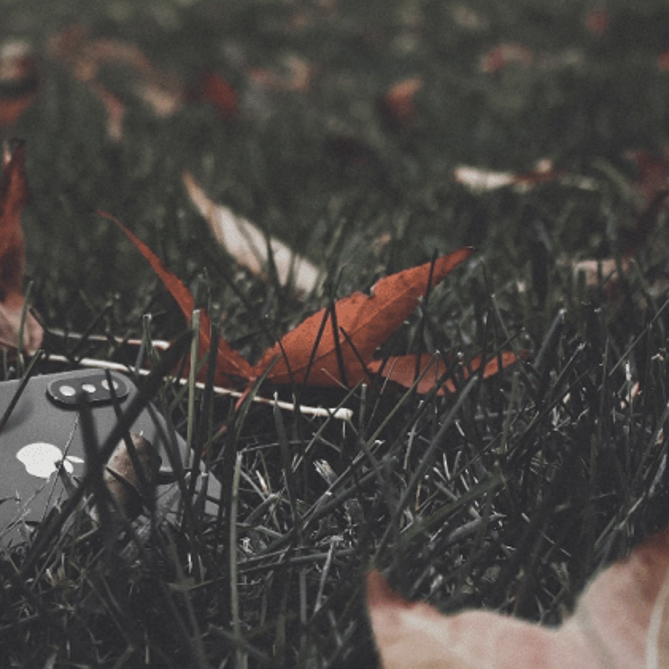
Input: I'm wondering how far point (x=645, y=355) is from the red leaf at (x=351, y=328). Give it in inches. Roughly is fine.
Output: 4 in
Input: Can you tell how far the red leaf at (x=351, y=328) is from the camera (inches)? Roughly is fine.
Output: 15 in
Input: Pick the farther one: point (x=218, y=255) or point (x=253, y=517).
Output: point (x=218, y=255)
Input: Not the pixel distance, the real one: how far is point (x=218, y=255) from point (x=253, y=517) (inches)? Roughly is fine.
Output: 8 in
